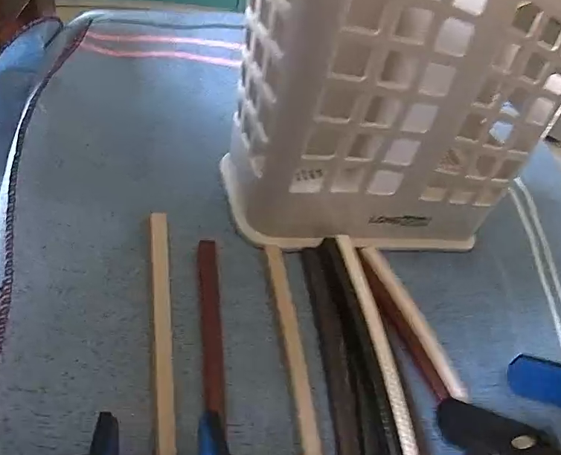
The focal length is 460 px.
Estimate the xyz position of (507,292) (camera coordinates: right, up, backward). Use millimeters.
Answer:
(135, -30, -244)

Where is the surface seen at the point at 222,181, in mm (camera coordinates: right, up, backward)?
(-29, 23, -233)

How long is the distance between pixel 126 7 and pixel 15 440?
5.177 ft

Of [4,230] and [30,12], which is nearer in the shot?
[4,230]

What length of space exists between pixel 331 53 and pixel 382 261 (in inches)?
4.02

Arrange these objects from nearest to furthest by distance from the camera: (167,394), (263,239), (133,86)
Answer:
(167,394)
(263,239)
(133,86)

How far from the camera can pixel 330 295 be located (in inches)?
7.91

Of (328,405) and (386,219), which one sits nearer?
(328,405)

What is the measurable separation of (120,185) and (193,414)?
0.12 m

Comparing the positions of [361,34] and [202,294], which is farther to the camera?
[202,294]

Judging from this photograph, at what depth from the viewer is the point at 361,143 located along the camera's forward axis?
0.636 feet

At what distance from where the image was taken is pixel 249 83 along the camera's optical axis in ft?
0.66

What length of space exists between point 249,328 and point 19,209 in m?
0.12

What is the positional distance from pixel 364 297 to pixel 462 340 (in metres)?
0.06

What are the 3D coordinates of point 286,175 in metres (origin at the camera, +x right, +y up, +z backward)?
(0.003, 0.022, -0.197)

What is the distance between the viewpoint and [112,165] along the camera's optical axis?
218 millimetres

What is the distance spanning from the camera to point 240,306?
7.28 inches

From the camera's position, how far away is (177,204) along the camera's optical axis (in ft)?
0.70

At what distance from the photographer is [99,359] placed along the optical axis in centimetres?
15.0

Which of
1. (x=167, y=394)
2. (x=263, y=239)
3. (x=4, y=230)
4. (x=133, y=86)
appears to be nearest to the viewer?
(x=167, y=394)

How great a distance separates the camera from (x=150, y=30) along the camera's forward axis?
31.6 centimetres

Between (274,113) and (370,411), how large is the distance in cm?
12.1

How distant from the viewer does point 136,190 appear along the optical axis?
0.695ft
